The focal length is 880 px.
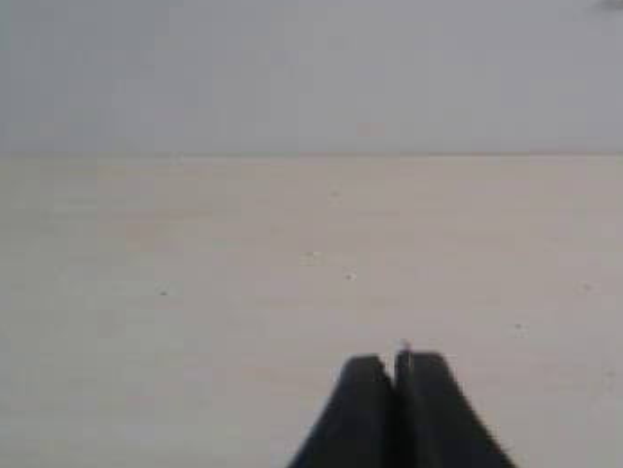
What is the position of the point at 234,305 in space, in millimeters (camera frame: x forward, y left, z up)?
(534, 45, -42)

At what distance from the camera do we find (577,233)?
0.581m

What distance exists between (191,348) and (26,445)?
9.7 centimetres

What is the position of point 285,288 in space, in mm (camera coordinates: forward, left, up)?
(546, 16, -33)

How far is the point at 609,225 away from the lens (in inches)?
23.12

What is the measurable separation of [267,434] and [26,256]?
249 millimetres

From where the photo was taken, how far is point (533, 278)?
0.537 m

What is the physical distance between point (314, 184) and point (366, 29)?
12.3cm

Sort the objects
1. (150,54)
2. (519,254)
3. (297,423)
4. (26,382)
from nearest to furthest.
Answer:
(297,423), (26,382), (519,254), (150,54)

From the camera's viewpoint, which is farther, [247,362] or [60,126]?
[60,126]

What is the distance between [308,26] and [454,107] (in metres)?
0.129

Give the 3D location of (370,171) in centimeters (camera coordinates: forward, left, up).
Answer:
(68.5, -4.5, 4.8)

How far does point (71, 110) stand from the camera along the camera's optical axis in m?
0.720

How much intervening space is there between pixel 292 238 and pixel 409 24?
187 millimetres

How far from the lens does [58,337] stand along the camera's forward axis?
0.516 meters

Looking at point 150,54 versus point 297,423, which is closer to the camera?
point 297,423

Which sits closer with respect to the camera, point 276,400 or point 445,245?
point 276,400

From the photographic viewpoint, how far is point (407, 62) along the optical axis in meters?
0.664

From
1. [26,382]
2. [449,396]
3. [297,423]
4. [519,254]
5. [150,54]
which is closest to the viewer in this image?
[449,396]

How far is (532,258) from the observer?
0.558m

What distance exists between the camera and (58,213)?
2.147 feet

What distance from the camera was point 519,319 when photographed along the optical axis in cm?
50.1

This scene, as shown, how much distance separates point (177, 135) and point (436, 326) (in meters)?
0.313
